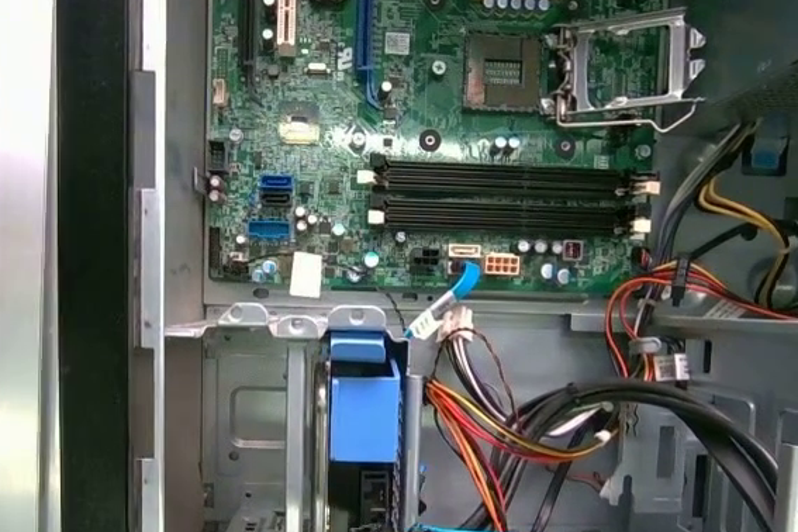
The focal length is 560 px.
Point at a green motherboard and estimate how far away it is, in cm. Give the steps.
Location: (386, 142)
Opposite edges: (208, 135), (652, 147)
Size in pixels = √((652 − 208)² + (147 − 135)²) = 444 px
Real size ≈ 24.4 cm
Depth = focal length × real size / size in pixels = 560 × 24.4 / 444 = 30.8 cm
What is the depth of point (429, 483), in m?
0.331
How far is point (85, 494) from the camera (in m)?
0.154
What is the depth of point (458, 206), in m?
0.302
